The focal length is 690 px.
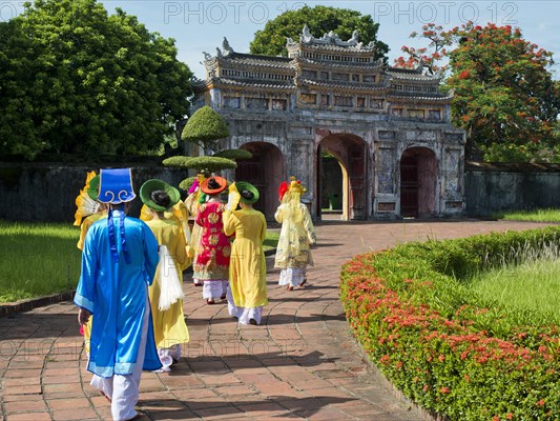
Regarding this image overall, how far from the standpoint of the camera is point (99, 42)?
22732mm

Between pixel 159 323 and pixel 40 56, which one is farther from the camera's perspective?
pixel 40 56

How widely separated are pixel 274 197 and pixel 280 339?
19082mm

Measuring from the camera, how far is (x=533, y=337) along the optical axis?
434 centimetres

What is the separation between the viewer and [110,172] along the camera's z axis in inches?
197

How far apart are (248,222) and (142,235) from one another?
10.4 ft

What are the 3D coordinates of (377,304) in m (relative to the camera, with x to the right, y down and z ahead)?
(0.81, 0.78, 5.72)

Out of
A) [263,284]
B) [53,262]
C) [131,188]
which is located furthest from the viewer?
[53,262]

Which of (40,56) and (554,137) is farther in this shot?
(554,137)

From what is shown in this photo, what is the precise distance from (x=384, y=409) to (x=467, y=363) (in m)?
0.90

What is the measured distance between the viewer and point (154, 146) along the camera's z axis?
24948mm

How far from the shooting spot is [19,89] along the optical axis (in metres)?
21.5

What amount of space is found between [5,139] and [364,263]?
55.3 ft

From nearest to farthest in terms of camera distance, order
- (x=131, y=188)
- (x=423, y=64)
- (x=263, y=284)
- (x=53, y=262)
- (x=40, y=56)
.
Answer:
(x=131, y=188) < (x=263, y=284) < (x=53, y=262) < (x=40, y=56) < (x=423, y=64)

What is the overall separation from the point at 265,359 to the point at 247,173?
20179 millimetres

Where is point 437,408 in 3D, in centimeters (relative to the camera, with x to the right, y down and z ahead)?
(102, 128, 446)

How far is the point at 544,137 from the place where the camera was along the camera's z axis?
3127 centimetres

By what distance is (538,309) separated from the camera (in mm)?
6367

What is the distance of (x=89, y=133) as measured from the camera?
22851 mm

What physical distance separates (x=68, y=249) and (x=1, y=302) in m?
5.69

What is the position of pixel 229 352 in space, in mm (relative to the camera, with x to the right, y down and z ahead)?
(-471, 1319, 6391)

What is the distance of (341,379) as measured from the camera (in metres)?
5.63

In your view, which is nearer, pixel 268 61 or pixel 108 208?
pixel 108 208
